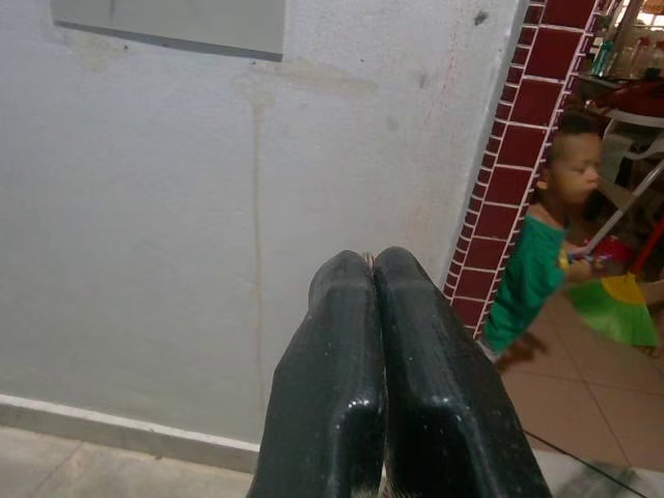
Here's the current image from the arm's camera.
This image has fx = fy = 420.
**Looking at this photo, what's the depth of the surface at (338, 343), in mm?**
63 millimeters.

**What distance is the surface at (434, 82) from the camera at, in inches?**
20.4 inches.

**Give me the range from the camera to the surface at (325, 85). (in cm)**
53.3 centimeters.

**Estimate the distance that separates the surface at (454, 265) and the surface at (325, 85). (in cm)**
30.1 centimeters.

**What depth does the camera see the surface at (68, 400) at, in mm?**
876 millimeters.

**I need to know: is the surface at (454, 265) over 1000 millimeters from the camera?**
No.

